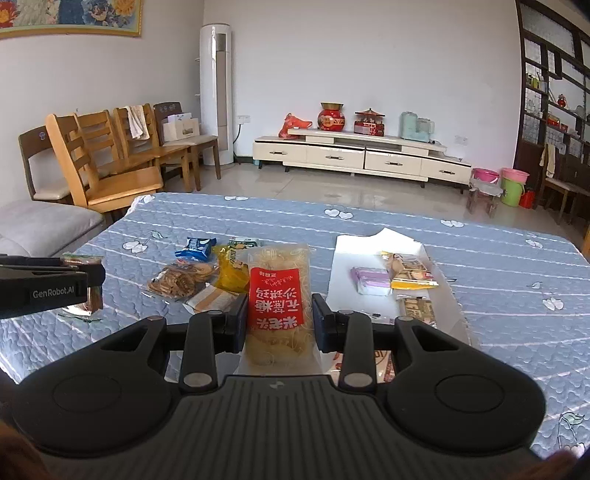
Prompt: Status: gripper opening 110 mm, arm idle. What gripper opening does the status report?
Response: 110 mm

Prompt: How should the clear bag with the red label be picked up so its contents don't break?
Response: Gently, with a light grip

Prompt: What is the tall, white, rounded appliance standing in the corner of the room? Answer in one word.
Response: Conditioner

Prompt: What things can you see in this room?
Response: There are packaged foods on a blue quilted cover, a white tray, wooden chairs, a long low cabinet, red pots and a framed picture.

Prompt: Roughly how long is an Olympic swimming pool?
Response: 50 metres

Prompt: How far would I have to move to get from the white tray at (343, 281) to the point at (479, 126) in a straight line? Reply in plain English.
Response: roughly 8.9 feet

